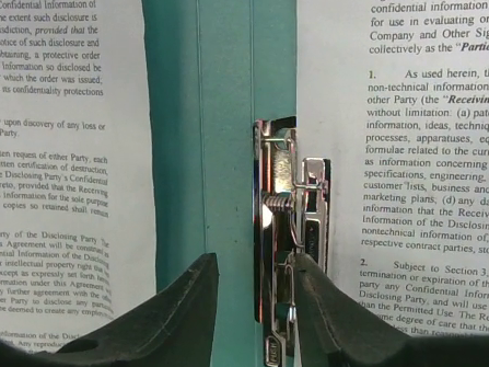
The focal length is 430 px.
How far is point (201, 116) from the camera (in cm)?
17.0
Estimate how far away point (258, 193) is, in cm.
16.8
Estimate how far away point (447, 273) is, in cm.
16.3
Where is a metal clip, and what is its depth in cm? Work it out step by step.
Pixel: (292, 192)
Edges: (292, 117), (292, 354)
Size in pixels = 354 − 117 = 237 px
Real size ≈ 9.7 cm
Distance = focal length × real size ÷ size in pixels = 430 × 9.7 ÷ 237 = 17.6 cm
